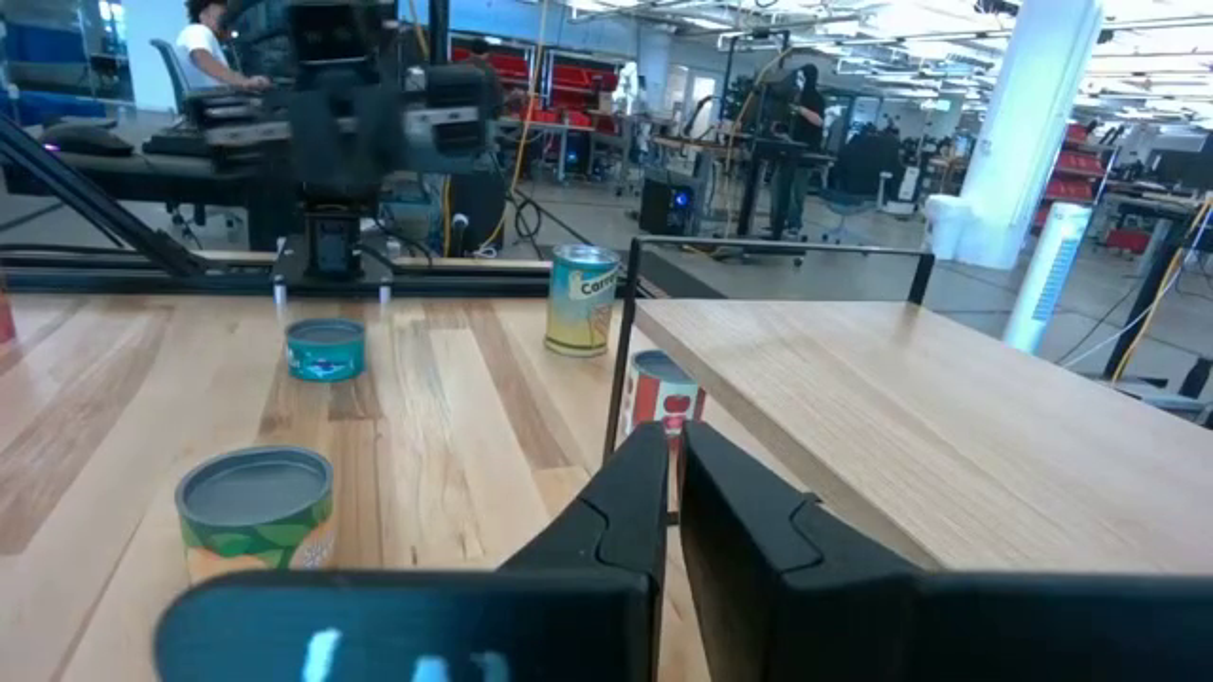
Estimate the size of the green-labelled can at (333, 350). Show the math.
True size ≈ 6.0 cm
Edge pixels: (287, 350), (362, 350)
Size in the image = 362 − 287 = 75 px
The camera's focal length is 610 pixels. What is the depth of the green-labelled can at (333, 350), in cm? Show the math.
Distance from the camera = focal length × true size ÷ size in the image = 610 × 6.0 ÷ 75 = 48.8 cm
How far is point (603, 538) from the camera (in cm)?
6.3
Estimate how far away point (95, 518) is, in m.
0.329
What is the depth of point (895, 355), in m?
0.278
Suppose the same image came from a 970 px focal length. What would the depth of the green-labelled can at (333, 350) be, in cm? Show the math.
Distance from the camera = focal length × true size ÷ size in the image = 970 × 6.0 ÷ 75 = 77.6 cm
